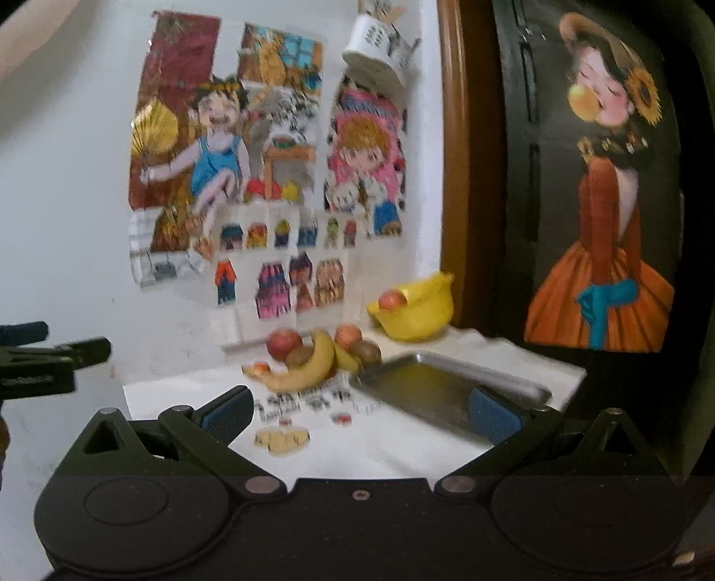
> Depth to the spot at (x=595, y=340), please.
Approx. 92.3 cm
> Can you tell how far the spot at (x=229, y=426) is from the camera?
Approx. 10.3 cm
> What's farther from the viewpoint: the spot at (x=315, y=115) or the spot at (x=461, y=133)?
The spot at (x=461, y=133)
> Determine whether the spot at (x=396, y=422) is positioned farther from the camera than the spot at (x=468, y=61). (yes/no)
No
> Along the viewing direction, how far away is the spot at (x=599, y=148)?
Approx. 77.5 cm
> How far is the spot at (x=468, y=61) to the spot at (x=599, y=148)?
Approx. 50.1 cm
